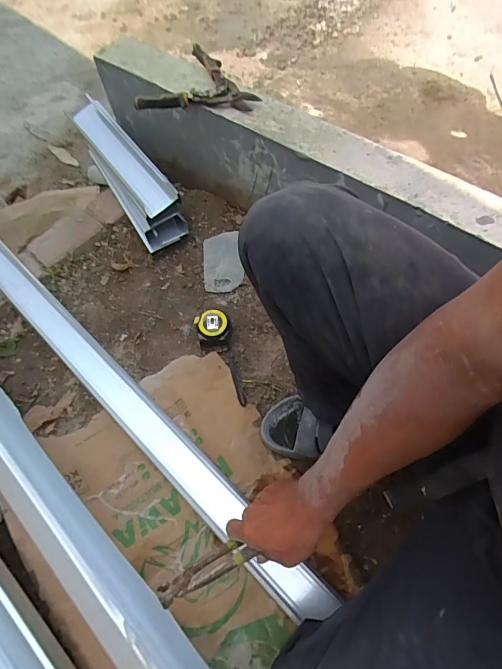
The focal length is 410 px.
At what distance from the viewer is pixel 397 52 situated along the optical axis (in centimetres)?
149.6

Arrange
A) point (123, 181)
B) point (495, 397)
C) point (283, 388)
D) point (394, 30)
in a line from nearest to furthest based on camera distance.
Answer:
1. point (495, 397)
2. point (283, 388)
3. point (123, 181)
4. point (394, 30)

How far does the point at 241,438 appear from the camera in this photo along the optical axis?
732 mm

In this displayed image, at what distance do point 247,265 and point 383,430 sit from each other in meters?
0.21

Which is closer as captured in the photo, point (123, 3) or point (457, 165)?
point (457, 165)

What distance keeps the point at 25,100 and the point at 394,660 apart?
2055mm

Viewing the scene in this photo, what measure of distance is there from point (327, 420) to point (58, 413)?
19.64 inches

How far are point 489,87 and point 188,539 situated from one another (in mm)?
1623

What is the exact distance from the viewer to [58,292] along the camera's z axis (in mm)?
909

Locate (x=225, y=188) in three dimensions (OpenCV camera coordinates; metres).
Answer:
(-0.060, -0.335, 0.933)

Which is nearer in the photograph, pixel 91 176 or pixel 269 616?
pixel 269 616

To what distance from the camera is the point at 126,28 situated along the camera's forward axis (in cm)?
185.3

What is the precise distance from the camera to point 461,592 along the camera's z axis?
39.7 centimetres

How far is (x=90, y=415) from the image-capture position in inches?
29.74

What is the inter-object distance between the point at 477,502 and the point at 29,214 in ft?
4.25

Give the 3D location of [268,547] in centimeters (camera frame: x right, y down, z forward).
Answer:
(2.0, 24.3, 46.4)

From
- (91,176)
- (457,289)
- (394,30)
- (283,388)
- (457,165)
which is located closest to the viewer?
(457,289)

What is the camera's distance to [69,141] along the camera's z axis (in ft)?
4.90

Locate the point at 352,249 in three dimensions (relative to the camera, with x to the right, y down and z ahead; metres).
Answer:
(0.094, -0.079, 0.378)

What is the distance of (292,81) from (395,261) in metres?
1.43

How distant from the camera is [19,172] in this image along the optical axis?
142.6 centimetres

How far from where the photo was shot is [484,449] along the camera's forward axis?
356 mm
